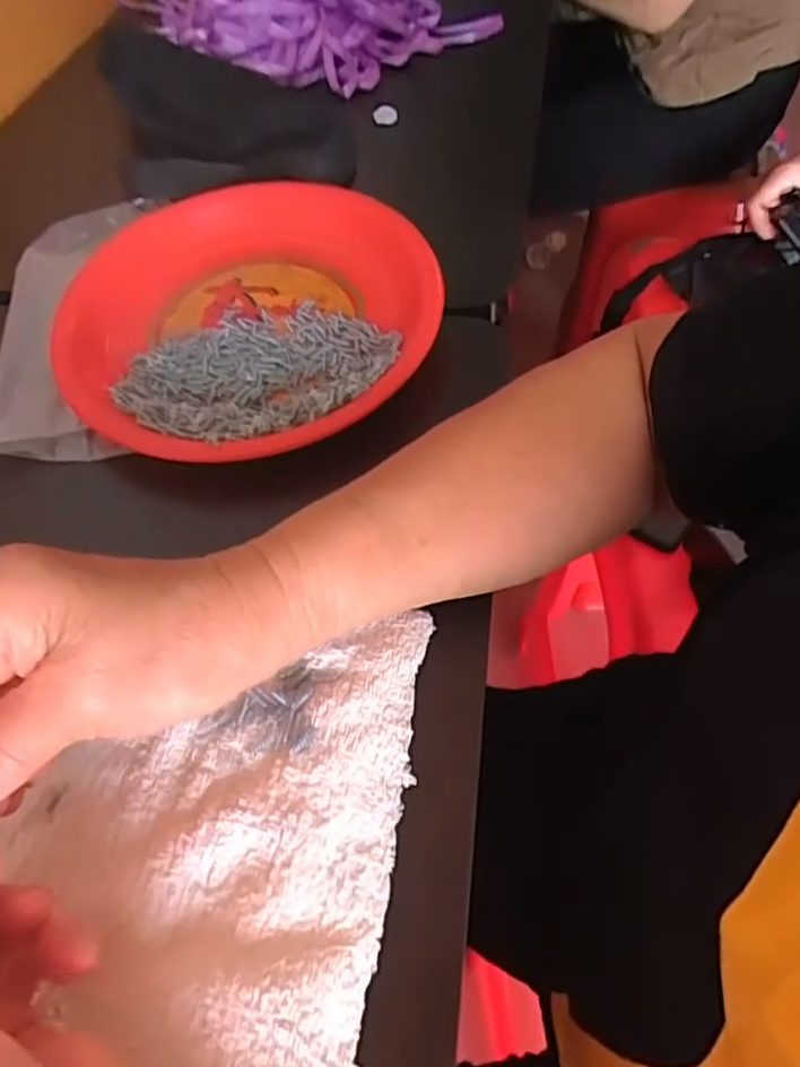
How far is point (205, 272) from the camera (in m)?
0.41
